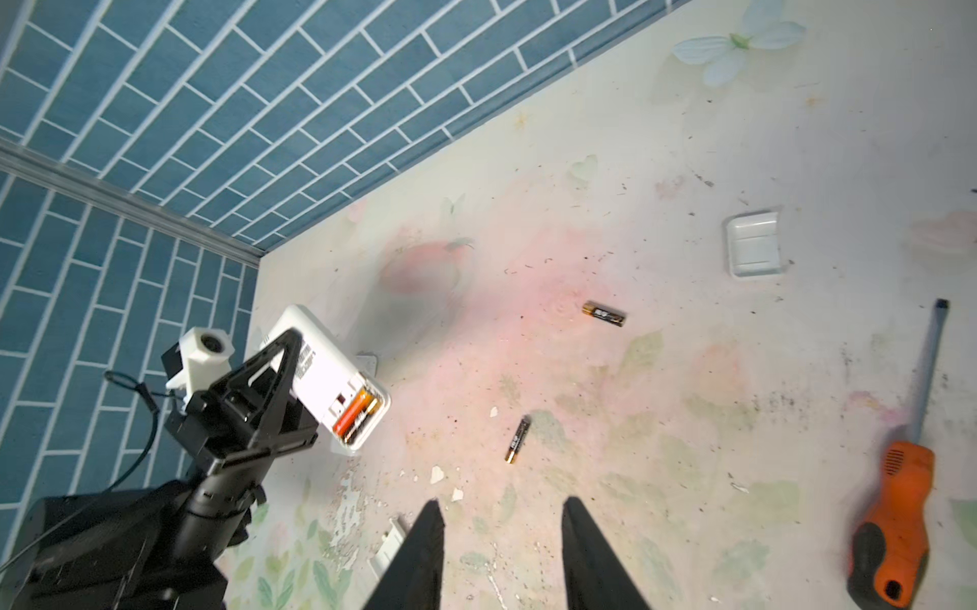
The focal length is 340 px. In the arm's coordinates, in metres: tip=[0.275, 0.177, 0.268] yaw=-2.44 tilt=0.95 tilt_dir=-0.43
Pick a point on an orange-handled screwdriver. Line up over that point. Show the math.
Orange-handled screwdriver: at (890, 543)
Where the gripper would land: (645, 475)
Gap right in the picture: about 0.138 m
Gap up in the picture: about -0.033 m
Picture right, in the arm's axes = (cos(yaw), sin(yaw)) = (cos(-2.44), sin(-2.44)) = (-0.764, -0.645)
Picture up, in the arm's axes = (-sin(yaw), cos(yaw)) = (0.645, -0.764)
Move = gap right * picture right + gap up * picture up = 0.138 * (-0.764, -0.645) + (-0.033) * (0.645, -0.764) = (-0.127, -0.064) m
New position = tip + move = (0.275, 0.177) + (-0.127, -0.064) = (0.148, 0.113) m
Distance to move = sqrt((-0.127)^2 + (-0.064)^2) = 0.142 m
Already lined up (within 0.02 m)? 0.142 >= 0.02, so no
